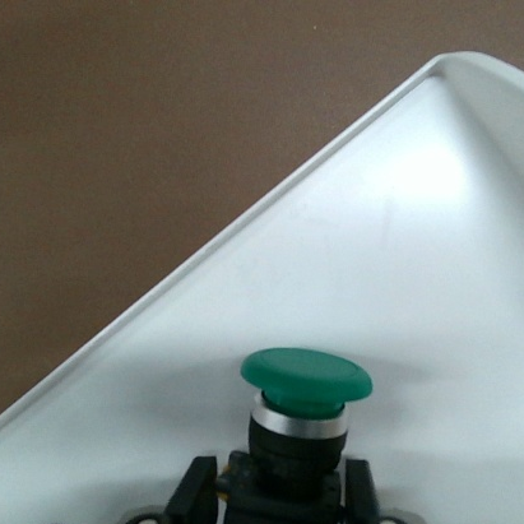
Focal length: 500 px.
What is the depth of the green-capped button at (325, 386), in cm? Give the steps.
True size ≈ 3.9 cm
Endpoints: (242, 375), (370, 393)
Apparent size = √((370 − 242)² + (393 − 375)²) = 129 px
Depth = focal length × true size / apparent size = 500 × 3.9 / 129 = 15.1 cm
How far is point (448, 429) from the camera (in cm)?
19.8
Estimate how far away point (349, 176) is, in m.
0.20
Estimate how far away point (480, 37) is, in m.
0.23
